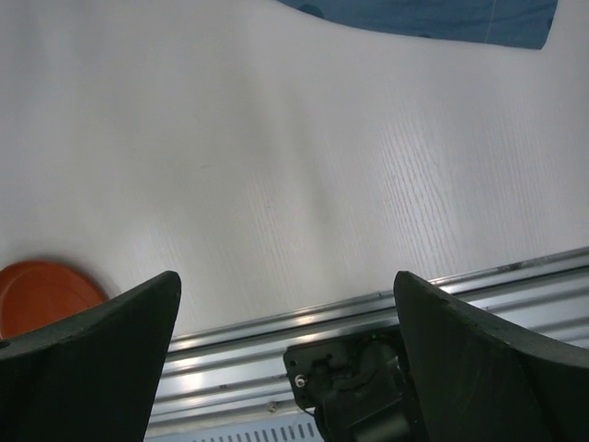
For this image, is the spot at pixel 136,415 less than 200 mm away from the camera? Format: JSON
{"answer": true}
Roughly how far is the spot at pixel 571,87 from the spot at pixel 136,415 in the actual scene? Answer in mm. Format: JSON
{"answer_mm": 407}
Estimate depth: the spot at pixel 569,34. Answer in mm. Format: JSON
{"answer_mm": 314}
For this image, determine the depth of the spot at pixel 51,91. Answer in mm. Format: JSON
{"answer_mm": 374}
